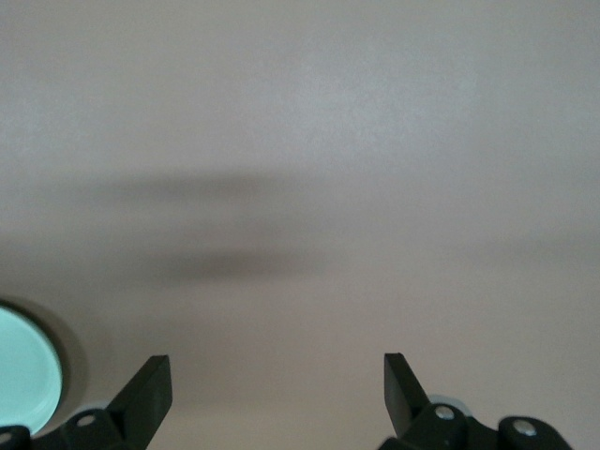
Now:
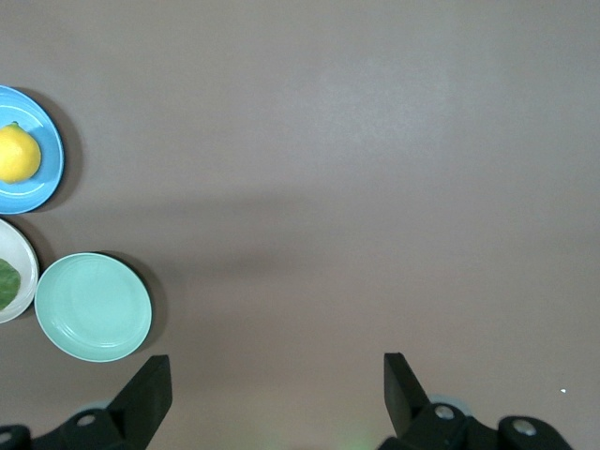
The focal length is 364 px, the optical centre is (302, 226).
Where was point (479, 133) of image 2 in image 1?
[510, 151]
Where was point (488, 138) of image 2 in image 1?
[522, 158]
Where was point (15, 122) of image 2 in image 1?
out of view
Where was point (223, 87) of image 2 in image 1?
[157, 74]
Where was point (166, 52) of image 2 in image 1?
[72, 19]
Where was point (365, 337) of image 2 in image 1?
[348, 409]
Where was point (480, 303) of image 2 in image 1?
[497, 369]
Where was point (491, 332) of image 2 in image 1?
[509, 404]
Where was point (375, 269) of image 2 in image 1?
[364, 326]
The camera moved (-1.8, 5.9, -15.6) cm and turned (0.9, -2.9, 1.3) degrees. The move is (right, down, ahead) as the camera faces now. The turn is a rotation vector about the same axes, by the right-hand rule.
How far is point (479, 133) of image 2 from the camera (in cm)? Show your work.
Same point in image 1: (510, 151)
Lens distortion: small
With the camera's turn undone = (510, 151) rotated by (-0.9, 2.9, -1.3) degrees = (533, 150)
Disparity in x = 533 - 479 = 54 px
Pixels from centre = 533 - 302 = 231 px
Depth = (focal length * move right - pixels from centre * move ahead) / disparity = (364 * (-1.8) - 231 * (-15.6)) / 54 = (-655.2 - (-3603.6)) / 54 = 2948.4 / 54 = 54.6 cm
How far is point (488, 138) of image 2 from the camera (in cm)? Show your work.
Same point in image 1: (522, 158)
Lens distortion: small
With the camera's turn undone = (522, 158) rotated by (-0.9, 2.9, -1.3) degrees = (546, 156)
Disparity in x = 546 - 488 = 58 px
Pixels from centre = 546 - 302 = 244 px
Depth = (focal length * move right - pixels from centre * move ahead) / disparity = (364 * (-1.8) - 244 * (-15.6)) / 58 = (-655.2 - (-3806.4)) / 58 = 3151.2 / 58 = 54.3 cm
